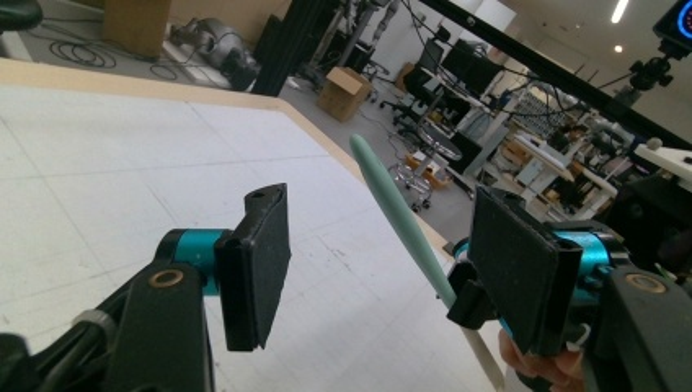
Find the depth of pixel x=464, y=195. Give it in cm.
328.4 centimetres

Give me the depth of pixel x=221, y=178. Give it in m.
0.381 metres

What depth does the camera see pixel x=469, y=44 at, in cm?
353.4 centimetres

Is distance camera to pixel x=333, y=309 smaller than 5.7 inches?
no

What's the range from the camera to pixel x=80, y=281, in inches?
8.6 inches

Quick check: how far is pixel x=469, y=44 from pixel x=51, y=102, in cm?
381.6 centimetres

